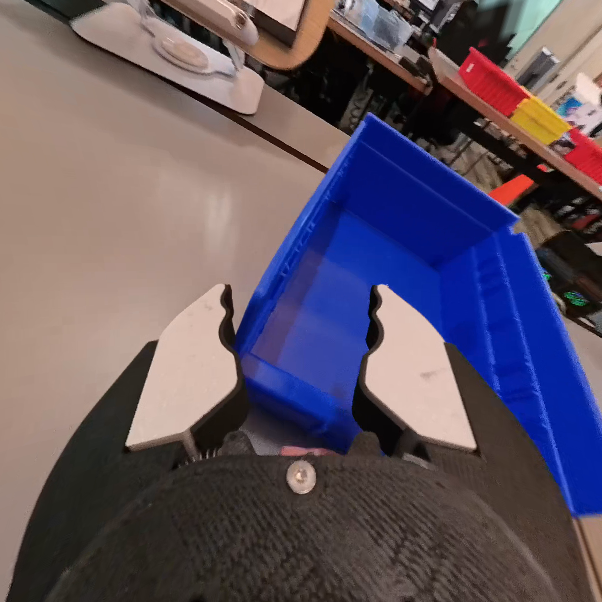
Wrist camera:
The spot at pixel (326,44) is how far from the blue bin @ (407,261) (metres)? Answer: ~1.465m
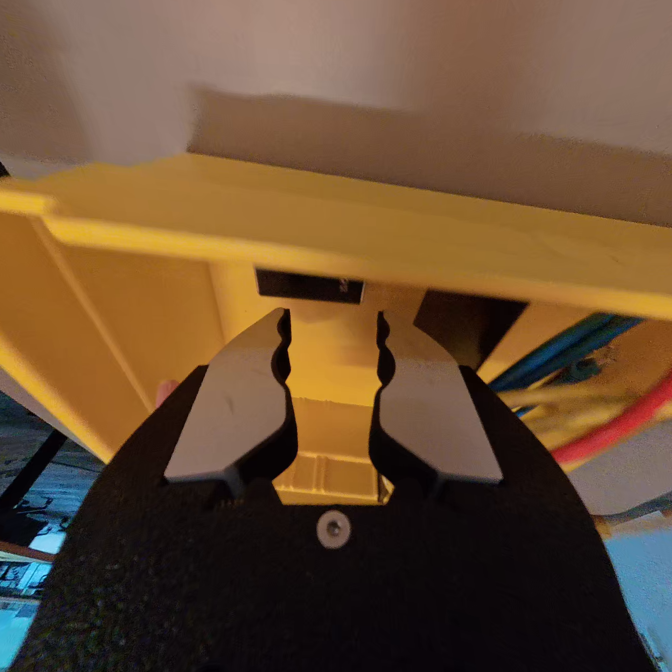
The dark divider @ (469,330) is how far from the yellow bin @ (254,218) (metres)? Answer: ~0.095m
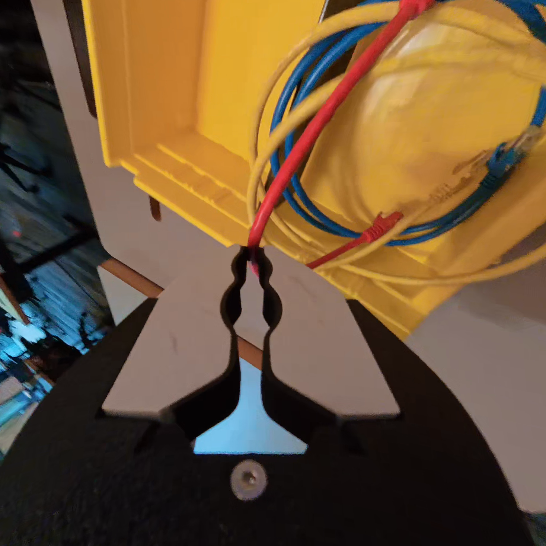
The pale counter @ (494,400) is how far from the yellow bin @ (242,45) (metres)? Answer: ~0.404m
